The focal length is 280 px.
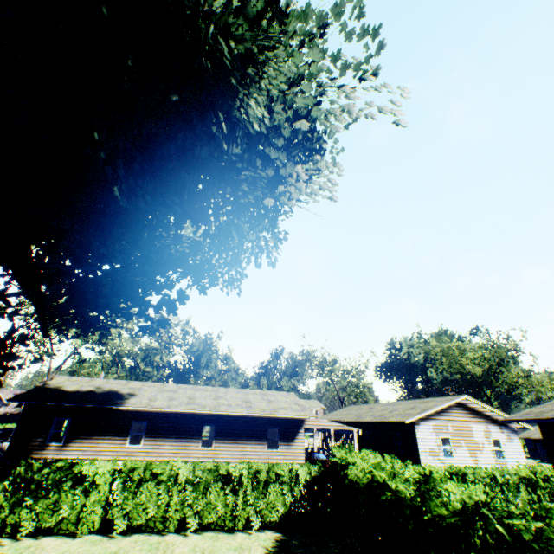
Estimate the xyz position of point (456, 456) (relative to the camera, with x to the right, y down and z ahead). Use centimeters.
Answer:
(1431, 1431, 2206)

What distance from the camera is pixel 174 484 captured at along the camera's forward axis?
11.0 metres

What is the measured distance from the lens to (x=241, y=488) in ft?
37.6

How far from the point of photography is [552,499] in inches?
574

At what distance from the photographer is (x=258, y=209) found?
41.7 feet

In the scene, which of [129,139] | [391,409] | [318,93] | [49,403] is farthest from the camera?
[391,409]

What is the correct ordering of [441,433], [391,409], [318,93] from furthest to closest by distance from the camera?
[391,409] → [441,433] → [318,93]

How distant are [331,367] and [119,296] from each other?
57.8 metres

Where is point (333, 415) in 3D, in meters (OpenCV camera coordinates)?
(7.54, 18.48, 36.84)

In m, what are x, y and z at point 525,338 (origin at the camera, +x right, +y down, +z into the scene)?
(57.11, 14.00, 63.56)

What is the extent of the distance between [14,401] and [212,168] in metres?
21.2

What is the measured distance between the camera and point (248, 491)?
11445 mm

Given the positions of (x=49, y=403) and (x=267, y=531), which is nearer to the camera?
(x=267, y=531)

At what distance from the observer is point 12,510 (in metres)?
9.67

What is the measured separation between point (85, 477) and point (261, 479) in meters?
7.12

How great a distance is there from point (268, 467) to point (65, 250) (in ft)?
42.1

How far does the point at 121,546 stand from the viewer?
9281mm

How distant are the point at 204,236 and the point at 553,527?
13.8 meters

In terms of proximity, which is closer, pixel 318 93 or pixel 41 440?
pixel 318 93

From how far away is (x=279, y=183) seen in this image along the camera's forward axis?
11.5 m

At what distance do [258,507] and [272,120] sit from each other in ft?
46.8

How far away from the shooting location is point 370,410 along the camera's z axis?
31438 millimetres

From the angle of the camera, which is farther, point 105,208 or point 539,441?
point 539,441
